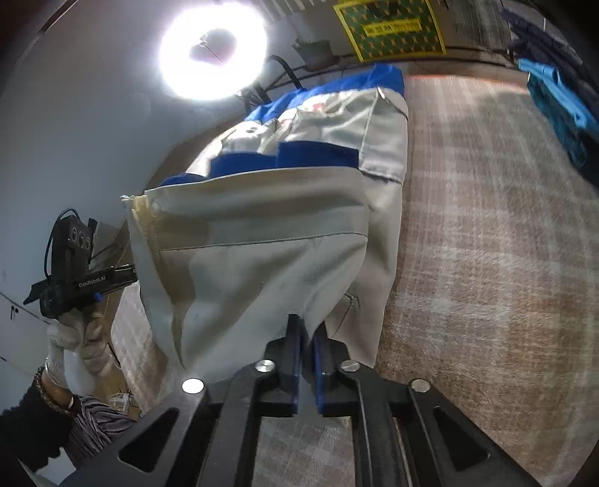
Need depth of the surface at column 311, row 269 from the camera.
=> The depth is 4.5in.
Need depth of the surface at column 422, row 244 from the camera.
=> The depth is 5.7in.
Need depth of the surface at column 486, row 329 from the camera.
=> The depth is 3.9in.
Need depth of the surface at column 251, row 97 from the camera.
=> The depth is 21.9in.
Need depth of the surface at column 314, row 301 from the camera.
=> The depth is 4.3in.
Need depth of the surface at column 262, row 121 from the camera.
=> The depth is 14.6in.
